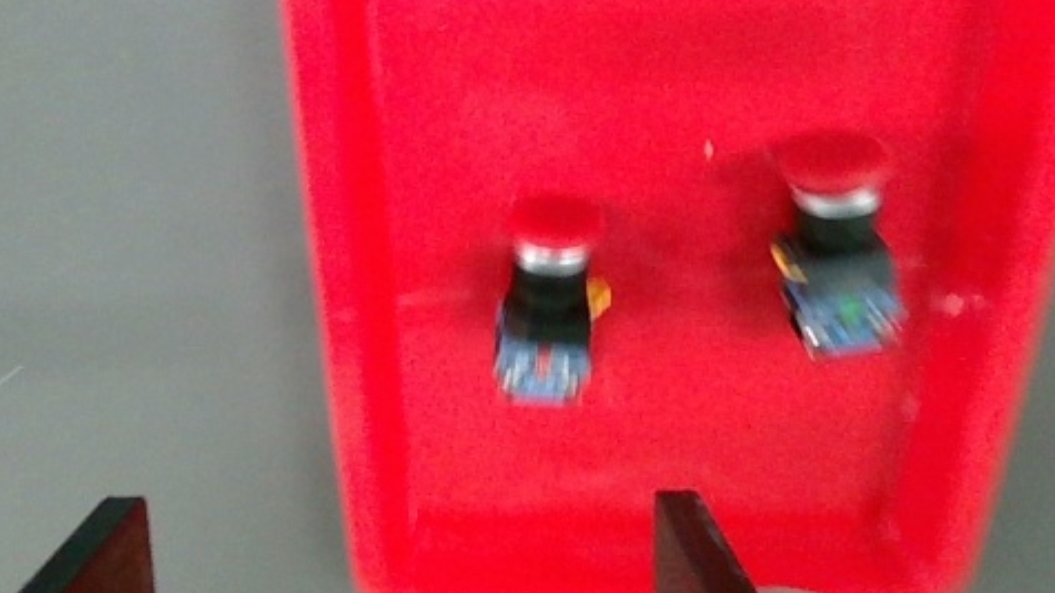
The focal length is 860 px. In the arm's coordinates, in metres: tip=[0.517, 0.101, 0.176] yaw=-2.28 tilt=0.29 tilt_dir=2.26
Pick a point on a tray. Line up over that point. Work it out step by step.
Tray: at (407, 125)
Spot straight below the gripper: (455, 209)
Error right in the picture ≈ -0.017 m
Error up in the picture ≈ 0.035 m
Picture right, in the arm's axes = (cos(yaw), sin(yaw)) = (cos(-2.28), sin(-2.28)) = (-0.651, -0.759)
Picture up, in the arm's axes = (-sin(yaw), cos(yaw)) = (0.759, -0.651)
Move = error right × picture right + error up × picture up = -0.017 × (-0.651, -0.759) + 0.035 × (0.759, -0.651) = (0.038, -0.010) m
Goal = tip + move = (0.517, 0.101) + (0.038, -0.010) = (0.555, 0.091) m
Distance to move = √(0.038² + (-0.010)²) = 0.039 m
Lined up before moving (within 0.02 m)? 0.039 ≥ 0.02, so no
